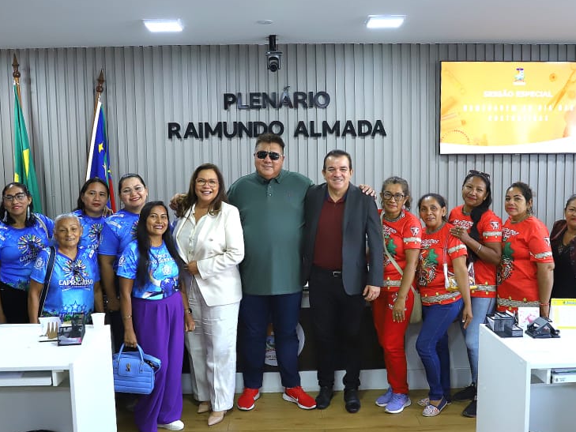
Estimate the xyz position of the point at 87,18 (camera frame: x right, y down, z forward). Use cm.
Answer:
(-164, -161, 455)

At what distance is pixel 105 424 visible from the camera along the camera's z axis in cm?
261

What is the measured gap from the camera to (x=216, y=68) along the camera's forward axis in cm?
578

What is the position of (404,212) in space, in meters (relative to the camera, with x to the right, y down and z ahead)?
(0.73, -0.02, 3.40)

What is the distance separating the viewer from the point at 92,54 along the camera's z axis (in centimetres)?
577

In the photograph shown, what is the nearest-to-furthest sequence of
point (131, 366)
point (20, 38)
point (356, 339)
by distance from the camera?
point (131, 366), point (356, 339), point (20, 38)

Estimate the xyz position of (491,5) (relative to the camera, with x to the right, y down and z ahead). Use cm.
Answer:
(159, -165, 426)

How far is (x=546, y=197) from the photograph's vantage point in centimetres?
596

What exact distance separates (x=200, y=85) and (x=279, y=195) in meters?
2.82

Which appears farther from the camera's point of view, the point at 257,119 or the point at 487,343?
the point at 257,119

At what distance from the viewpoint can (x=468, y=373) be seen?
384cm

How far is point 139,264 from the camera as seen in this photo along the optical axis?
312 centimetres

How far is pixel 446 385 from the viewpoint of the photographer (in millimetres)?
3550

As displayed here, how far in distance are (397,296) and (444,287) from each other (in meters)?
0.30

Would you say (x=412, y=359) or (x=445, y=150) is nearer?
(x=412, y=359)

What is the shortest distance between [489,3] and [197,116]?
120 inches

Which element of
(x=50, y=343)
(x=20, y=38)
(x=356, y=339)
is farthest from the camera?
(x=20, y=38)

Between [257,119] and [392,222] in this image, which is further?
[257,119]

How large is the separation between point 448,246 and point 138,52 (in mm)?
3991

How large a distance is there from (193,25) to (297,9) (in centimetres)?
101

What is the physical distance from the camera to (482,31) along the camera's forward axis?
518cm

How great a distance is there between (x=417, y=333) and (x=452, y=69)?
324 centimetres

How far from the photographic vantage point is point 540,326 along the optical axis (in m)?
2.45
